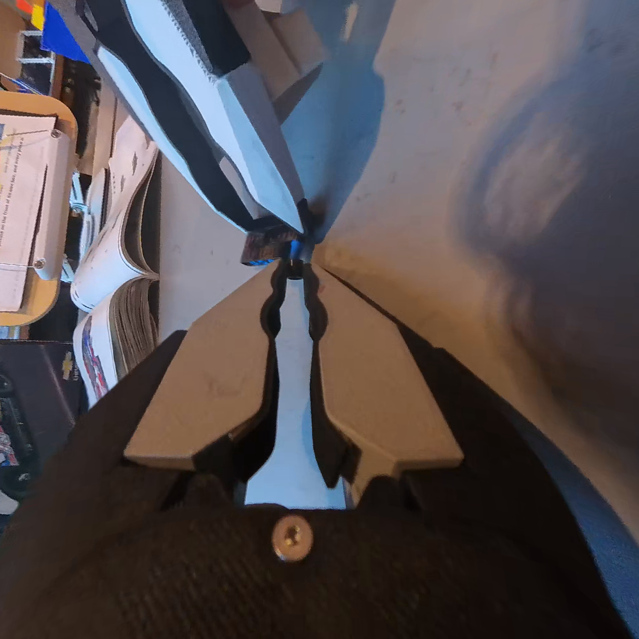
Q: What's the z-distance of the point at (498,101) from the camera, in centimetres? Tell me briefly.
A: The distance between the lens and the point at (498,101) is 10.0 centimetres.
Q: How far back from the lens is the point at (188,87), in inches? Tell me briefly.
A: From where the picture was taken, the point at (188,87) is about 4.3 inches away.
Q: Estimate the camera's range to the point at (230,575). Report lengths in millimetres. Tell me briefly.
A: The point at (230,575) has a depth from the camera of 48 millimetres.
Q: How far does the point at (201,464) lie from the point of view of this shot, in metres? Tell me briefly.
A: The camera is separated from the point at (201,464) by 0.064 metres.
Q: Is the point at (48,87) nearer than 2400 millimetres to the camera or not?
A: Yes.
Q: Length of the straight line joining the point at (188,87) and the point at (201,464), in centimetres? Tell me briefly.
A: A string stretched from the point at (188,87) to the point at (201,464) would measure 11.6 centimetres.
